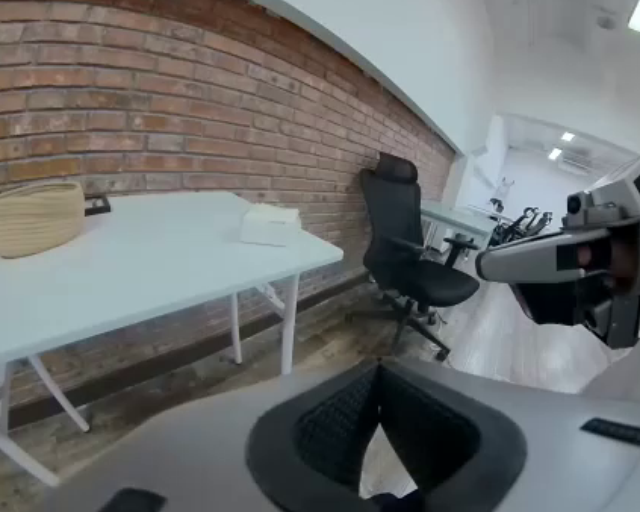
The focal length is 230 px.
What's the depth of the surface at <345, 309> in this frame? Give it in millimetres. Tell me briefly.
Somewhere near 1565 mm.
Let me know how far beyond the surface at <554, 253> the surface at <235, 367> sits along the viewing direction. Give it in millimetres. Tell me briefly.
929 mm behind.
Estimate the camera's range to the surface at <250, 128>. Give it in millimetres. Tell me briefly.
Roughly 796 mm.
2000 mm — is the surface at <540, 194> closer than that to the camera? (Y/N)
N
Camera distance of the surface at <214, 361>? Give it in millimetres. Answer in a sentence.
The camera is 1037 mm from the surface at <214, 361>.
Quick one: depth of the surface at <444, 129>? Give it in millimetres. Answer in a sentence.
I'd estimate 1577 mm.
